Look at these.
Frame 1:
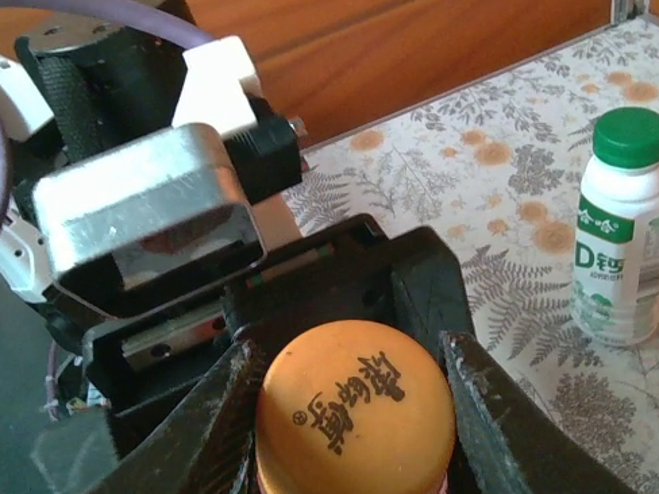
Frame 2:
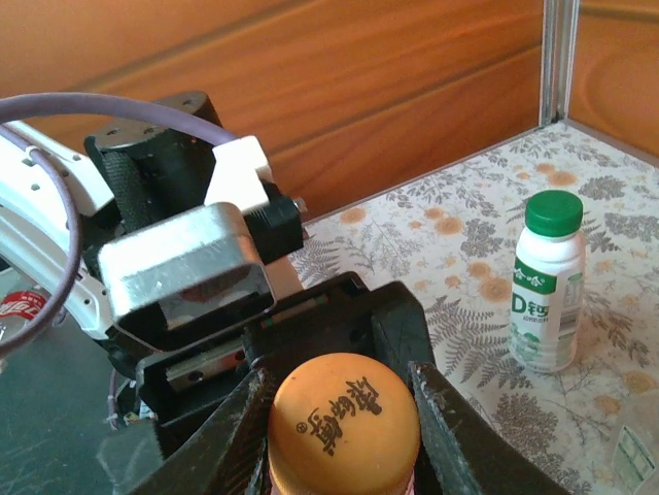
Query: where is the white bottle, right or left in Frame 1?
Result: right
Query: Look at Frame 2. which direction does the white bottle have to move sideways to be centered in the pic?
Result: left
